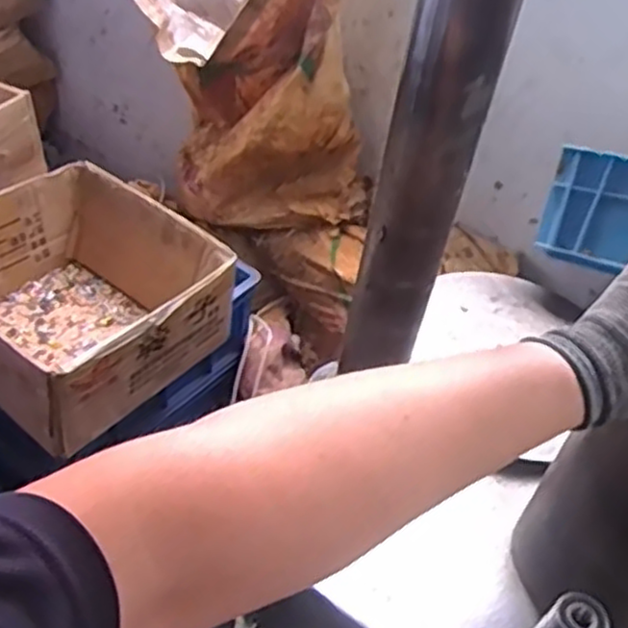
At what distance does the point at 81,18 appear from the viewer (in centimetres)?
156.7

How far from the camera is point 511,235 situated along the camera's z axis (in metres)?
1.239

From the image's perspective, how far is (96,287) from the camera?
3.358 feet

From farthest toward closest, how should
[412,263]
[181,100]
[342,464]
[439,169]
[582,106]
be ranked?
[181,100] → [582,106] → [412,263] → [439,169] → [342,464]

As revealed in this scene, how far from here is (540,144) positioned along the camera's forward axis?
45.08 inches

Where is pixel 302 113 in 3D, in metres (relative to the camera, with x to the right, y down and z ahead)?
(-0.019, -0.315, 1.143)

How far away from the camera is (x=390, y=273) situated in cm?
59.1

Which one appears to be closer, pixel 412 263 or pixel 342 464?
pixel 342 464

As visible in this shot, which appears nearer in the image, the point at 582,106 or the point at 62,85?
the point at 582,106

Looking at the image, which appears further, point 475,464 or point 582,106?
point 582,106

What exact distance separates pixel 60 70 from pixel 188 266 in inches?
38.50

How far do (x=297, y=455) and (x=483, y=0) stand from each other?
0.305m

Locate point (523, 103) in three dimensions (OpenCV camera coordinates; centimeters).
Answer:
(32.2, -32.4, 113.9)

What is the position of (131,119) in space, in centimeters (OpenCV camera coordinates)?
(-41.4, -43.9, 163.4)

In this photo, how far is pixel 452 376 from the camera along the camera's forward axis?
0.374 meters

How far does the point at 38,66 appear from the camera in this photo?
160.8 cm

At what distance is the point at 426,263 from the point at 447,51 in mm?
174

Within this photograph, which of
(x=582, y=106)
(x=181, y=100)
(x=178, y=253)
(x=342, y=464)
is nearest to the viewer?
(x=342, y=464)

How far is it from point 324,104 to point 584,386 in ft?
2.795

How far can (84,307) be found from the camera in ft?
3.254

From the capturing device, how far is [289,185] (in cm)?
127.7

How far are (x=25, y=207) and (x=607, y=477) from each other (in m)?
0.783

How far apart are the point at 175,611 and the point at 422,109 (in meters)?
0.357
